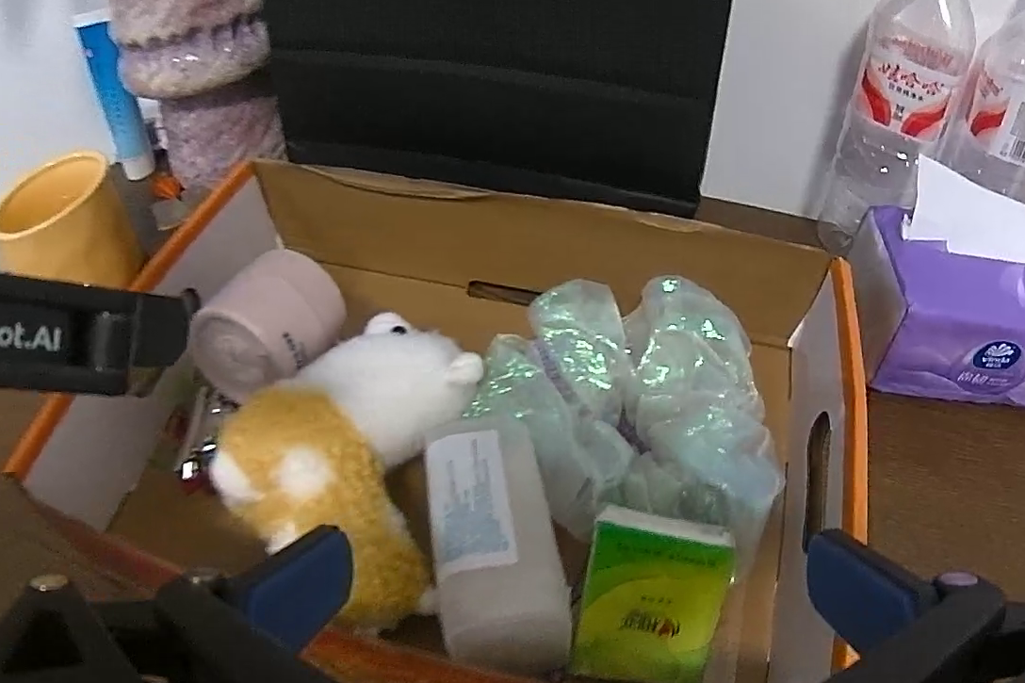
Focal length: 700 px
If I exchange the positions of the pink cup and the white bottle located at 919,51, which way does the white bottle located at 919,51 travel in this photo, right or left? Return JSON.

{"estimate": "left"}

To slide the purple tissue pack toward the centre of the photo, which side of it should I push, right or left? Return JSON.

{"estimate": "right"}

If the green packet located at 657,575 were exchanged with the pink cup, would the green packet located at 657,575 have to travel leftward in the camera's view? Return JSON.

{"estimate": "yes"}

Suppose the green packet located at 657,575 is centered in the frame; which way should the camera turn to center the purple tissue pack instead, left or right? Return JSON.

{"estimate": "right"}

